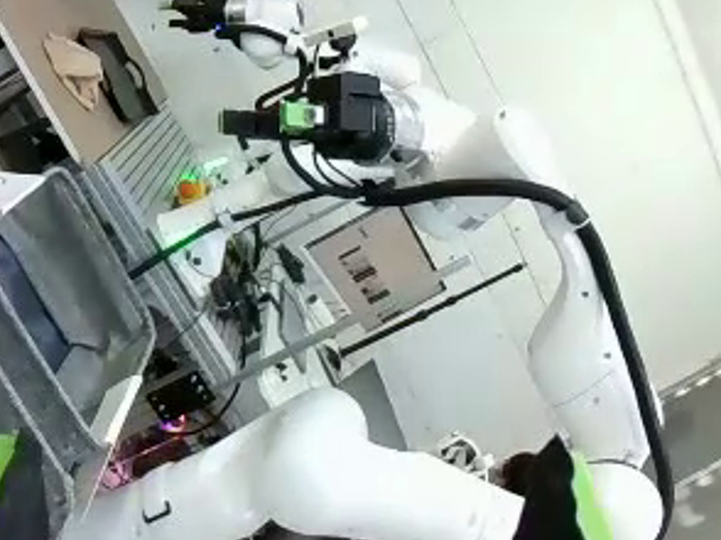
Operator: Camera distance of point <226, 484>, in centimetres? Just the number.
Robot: 90.7
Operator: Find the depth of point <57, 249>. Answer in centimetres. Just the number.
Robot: 88.3
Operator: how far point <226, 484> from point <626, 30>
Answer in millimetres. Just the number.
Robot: 2960
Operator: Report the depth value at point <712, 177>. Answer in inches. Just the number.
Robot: 140.7
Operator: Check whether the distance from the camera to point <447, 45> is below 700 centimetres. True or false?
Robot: true
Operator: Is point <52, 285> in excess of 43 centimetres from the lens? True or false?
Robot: true
